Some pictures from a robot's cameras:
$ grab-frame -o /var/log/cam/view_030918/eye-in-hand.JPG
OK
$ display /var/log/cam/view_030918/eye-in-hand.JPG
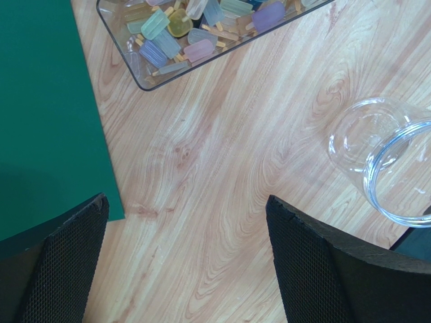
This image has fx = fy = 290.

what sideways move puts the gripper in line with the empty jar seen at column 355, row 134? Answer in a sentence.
The left/right displacement of the empty jar seen at column 355, row 134 relative to the tool tip is 17.2 centimetres to the right.
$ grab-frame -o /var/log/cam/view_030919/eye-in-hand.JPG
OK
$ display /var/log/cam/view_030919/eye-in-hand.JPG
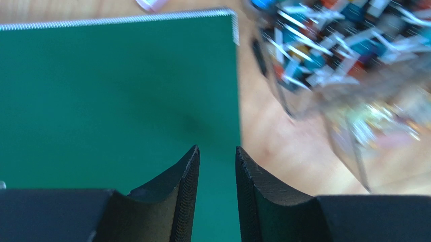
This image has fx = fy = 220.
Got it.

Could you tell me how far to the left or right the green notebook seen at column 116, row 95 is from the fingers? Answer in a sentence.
The arm's lateral step to align the jaws with the green notebook seen at column 116, row 95 is 10.0 centimetres to the left.
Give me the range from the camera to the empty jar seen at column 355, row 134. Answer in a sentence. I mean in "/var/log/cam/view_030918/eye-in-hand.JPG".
The depth of the empty jar seen at column 355, row 134 is 29.8 centimetres.
